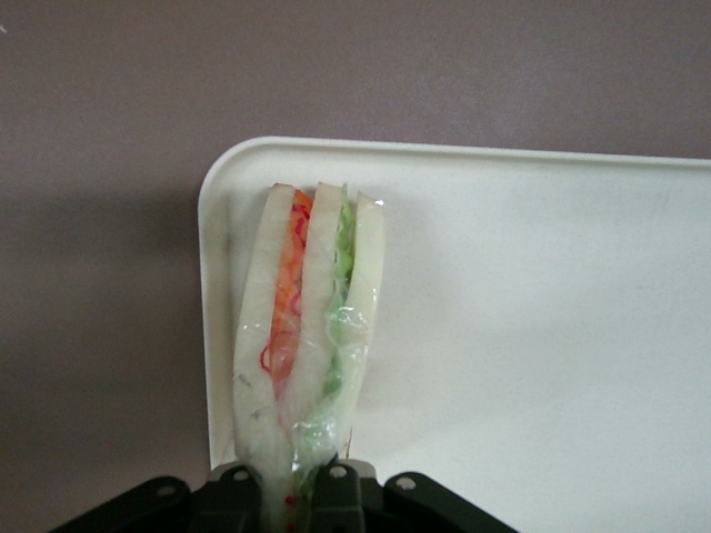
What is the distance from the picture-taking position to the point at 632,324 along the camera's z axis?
0.240 meters

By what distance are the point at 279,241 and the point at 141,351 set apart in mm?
120

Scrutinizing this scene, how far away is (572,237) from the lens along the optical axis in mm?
227

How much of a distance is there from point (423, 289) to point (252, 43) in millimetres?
144

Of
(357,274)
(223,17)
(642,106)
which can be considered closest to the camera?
(357,274)

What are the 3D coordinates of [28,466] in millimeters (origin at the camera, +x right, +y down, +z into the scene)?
(-175, 103, 228)

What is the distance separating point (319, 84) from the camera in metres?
0.203

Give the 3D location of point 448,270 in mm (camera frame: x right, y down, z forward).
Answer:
(46, -1, 224)

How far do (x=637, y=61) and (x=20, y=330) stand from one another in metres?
0.336

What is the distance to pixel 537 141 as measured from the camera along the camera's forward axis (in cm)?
21.7

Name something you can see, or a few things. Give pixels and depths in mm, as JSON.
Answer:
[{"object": "tray", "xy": [532, 332], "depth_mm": 235}, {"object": "wrapped sandwich", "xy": [306, 332], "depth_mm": 132}]

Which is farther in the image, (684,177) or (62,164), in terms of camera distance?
(684,177)

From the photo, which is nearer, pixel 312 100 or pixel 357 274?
pixel 357 274

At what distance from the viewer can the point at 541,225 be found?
224 millimetres

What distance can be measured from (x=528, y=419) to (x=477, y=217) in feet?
0.396

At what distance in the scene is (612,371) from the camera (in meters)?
0.244

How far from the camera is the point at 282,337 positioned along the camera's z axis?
5.14 inches

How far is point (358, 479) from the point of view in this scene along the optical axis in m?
0.114
